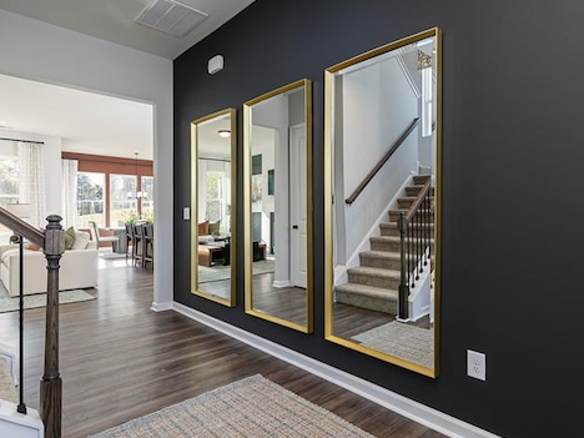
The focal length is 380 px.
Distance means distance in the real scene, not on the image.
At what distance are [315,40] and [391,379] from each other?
2.16m

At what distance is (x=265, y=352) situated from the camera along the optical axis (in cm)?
291

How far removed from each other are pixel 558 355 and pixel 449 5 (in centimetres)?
163

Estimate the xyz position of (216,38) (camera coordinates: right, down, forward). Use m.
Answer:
(-0.70, -1.69, 3.50)

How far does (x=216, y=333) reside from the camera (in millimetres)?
3369

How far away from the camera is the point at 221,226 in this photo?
355cm

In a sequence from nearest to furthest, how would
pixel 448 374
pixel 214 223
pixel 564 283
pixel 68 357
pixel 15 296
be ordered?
1. pixel 564 283
2. pixel 448 374
3. pixel 68 357
4. pixel 214 223
5. pixel 15 296

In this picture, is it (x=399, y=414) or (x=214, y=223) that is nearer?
(x=399, y=414)

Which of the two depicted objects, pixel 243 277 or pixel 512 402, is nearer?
pixel 512 402

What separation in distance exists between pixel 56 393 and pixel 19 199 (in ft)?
26.6

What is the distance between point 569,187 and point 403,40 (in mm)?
1089

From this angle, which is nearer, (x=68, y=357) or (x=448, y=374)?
(x=448, y=374)

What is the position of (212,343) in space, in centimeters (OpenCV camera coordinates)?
(-64, 101, 311)

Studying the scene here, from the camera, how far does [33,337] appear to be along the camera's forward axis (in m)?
3.32

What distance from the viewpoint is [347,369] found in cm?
232

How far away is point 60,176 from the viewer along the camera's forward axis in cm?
851

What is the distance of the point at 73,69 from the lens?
3524 mm

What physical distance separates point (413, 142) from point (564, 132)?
71 cm

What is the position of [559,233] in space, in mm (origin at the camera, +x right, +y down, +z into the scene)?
(1071, 59, 1491)

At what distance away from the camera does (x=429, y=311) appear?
1.93m

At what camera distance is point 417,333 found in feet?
6.60

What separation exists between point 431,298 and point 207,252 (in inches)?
93.3

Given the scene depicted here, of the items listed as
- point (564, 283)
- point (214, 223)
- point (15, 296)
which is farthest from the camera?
point (15, 296)
